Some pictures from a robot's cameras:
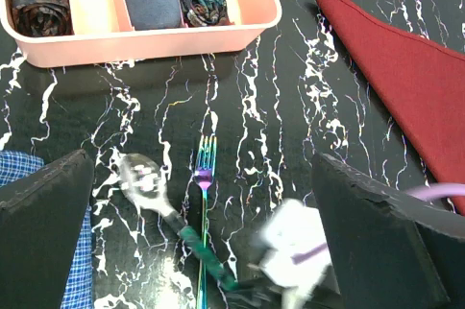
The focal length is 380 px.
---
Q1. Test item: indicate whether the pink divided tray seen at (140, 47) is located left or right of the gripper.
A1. left

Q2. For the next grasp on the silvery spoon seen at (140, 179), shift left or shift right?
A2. left

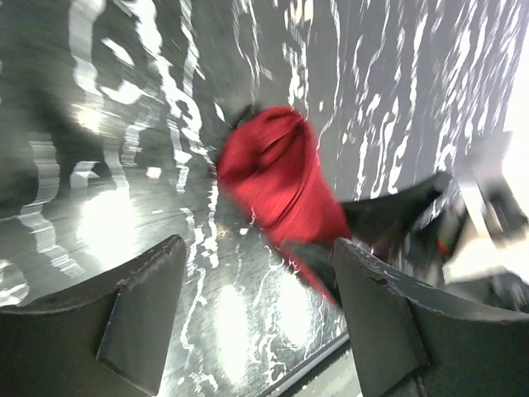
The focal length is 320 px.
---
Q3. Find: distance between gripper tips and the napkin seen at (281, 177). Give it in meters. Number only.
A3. 0.095

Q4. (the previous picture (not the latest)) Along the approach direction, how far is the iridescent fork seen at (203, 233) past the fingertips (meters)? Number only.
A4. 0.089

